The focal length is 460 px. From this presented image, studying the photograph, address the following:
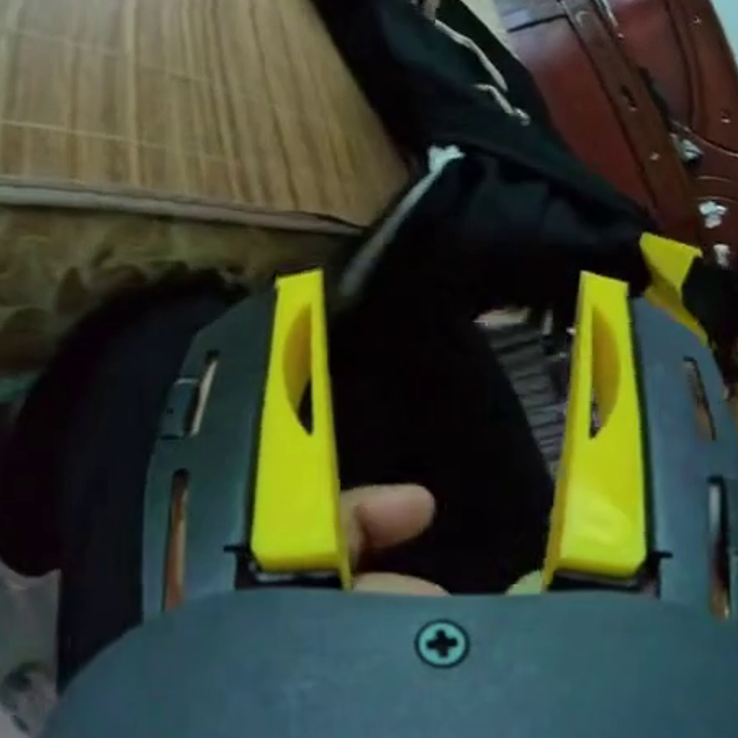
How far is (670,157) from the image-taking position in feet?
2.90

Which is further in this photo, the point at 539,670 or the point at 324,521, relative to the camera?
the point at 324,521

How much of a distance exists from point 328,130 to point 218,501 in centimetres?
38.8

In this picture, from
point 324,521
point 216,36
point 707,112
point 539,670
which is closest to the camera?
point 539,670

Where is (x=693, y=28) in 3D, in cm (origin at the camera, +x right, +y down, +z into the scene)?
(92.3, -96.2, 85.4)

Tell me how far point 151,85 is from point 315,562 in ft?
1.03

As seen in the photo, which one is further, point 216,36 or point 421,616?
point 216,36

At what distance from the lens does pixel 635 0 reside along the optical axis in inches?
36.18

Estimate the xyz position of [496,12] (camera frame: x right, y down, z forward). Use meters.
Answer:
(0.321, -0.958, 0.959)

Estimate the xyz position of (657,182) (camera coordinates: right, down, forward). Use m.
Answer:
(0.692, -0.434, 0.897)

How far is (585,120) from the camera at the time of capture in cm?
94.3

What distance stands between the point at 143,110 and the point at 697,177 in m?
1.25

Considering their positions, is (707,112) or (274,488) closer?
(274,488)

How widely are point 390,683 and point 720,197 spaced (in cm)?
131.9

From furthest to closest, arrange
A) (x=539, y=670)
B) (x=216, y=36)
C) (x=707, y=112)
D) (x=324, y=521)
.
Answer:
1. (x=707, y=112)
2. (x=216, y=36)
3. (x=324, y=521)
4. (x=539, y=670)

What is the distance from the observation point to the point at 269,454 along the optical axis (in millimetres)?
82

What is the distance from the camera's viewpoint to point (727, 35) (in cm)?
82.9

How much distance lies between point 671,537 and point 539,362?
34.89 inches

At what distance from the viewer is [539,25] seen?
94.7cm

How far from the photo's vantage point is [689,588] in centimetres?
5.6

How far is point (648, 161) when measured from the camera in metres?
0.90

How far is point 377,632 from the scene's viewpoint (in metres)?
0.05

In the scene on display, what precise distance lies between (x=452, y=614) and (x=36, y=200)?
0.25m
